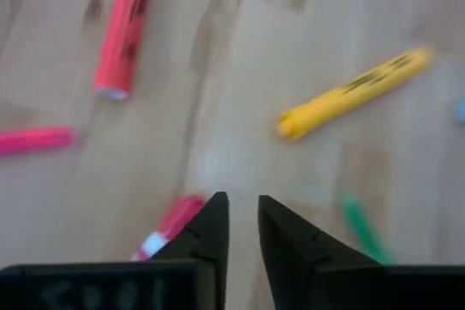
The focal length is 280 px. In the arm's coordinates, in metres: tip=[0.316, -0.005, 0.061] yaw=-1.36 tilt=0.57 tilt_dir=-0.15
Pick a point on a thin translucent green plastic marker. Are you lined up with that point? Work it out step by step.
Thin translucent green plastic marker: pixel (357, 220)
Where the gripper would land: (219, 206)
Gap right in the image ~ 0.090 m
Gap up in the image ~ -0.009 m
Image right, in the arm's axes = (cos(yaw), sin(yaw)) = (cos(-1.36), sin(-1.36)) = (0.209, -0.978)
Image up, in the arm's axes = (-sin(yaw), cos(yaw)) = (0.978, 0.209)
Move = gap right * image right + gap up * image up = 0.090 * (0.209, -0.978) + (-0.009) * (0.978, 0.209) = (0.010, -0.090) m
Goal = tip + move = (0.316, -0.005) + (0.010, -0.090) = (0.326, -0.095) m
Distance to move = sqrt(0.010**2 + (-0.090)**2) = 0.091 m
Lined up (within 0.02 m)? 0.091 >= 0.02, so no
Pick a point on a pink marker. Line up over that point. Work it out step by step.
Pink marker: pixel (189, 205)
Where the gripper would land: (219, 206)
Gap right in the image ~ -0.018 m
Gap up in the image ~ 0.001 m
Image right, in the arm's axes = (cos(yaw), sin(yaw)) = (cos(-1.36), sin(-1.36)) = (0.209, -0.978)
Image up, in the arm's axes = (-sin(yaw), cos(yaw)) = (0.978, 0.209)
Move = gap right * image right + gap up * image up = -0.018 * (0.209, -0.978) + 0.001 * (0.978, 0.209) = (-0.003, 0.018) m
Goal = tip + move = (0.316, -0.005) + (-0.003, 0.018) = (0.313, 0.013) m
Distance to move = sqrt((-0.003)**2 + 0.018**2) = 0.018 m
Lined up before the move (within 0.02 m)? 0.018 < 0.02, so yes
